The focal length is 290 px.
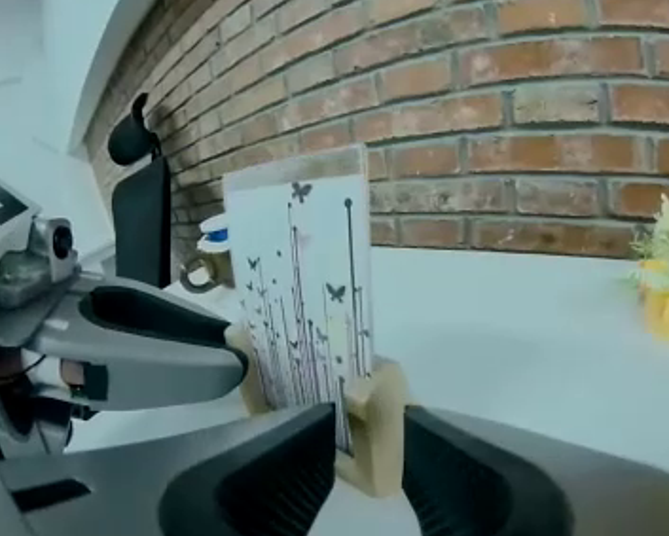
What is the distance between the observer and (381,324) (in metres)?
0.226

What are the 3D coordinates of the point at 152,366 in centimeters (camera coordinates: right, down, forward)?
(-8.0, 4.2, 11.3)

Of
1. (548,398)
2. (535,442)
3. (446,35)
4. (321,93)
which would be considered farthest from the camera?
(321,93)

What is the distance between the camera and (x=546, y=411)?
11.5cm

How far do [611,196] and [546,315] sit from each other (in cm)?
23.6

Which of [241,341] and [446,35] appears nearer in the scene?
[241,341]

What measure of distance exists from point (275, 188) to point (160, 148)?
3.116 feet

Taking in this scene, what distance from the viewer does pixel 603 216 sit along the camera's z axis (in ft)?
0.882

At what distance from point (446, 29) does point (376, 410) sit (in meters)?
0.433

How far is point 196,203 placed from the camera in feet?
2.898

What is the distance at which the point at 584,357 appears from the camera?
133 millimetres

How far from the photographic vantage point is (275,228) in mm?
128

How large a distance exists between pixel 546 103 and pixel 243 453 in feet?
1.379

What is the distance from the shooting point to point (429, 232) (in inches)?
17.41

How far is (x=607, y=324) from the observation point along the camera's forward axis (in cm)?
14.5

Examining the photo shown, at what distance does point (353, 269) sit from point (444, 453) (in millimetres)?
70

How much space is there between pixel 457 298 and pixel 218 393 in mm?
193

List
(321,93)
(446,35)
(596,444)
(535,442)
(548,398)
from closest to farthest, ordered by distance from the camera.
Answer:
(535,442) → (596,444) → (548,398) → (446,35) → (321,93)

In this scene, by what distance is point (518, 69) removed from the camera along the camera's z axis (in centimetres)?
26.4

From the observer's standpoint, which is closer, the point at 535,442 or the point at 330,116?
the point at 535,442

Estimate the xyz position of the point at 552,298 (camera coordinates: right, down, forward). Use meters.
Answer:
(0.174, 0.025, 0.190)

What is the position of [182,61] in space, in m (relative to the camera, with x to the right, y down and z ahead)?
(-0.420, -0.544, 0.641)

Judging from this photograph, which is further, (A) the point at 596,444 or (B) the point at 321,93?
(B) the point at 321,93
